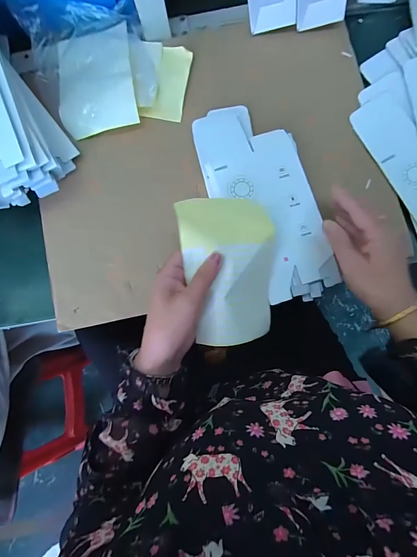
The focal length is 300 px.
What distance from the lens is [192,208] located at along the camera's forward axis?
0.346 metres

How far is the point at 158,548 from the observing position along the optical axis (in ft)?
0.543

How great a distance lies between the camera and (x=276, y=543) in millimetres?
151

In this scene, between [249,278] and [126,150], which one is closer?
[249,278]

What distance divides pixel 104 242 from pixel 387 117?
44.1 cm

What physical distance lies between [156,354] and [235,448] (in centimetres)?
13.0

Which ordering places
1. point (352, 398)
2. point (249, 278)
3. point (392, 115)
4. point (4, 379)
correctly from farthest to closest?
1. point (4, 379)
2. point (392, 115)
3. point (249, 278)
4. point (352, 398)

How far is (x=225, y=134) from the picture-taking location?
0.424 m

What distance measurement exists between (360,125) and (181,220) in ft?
1.021

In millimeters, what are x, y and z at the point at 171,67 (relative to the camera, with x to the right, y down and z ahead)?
(-56, -316, 456)

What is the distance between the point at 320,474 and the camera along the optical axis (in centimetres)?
19.7

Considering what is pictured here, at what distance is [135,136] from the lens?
0.449 meters

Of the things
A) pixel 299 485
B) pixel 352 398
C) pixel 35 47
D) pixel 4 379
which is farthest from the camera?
pixel 4 379

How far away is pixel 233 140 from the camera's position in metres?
0.419

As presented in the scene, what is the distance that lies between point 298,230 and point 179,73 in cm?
30.0

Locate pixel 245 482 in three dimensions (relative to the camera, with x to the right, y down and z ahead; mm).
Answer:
(24, 133, 192)

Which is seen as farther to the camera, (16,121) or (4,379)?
(4,379)

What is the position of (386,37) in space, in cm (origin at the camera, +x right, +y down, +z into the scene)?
(27.2, -36.7, 46.0)

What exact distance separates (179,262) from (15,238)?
27.1 centimetres

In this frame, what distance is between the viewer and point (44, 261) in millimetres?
442

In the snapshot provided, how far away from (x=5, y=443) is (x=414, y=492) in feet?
2.630

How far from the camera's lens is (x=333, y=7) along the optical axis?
0.429 m
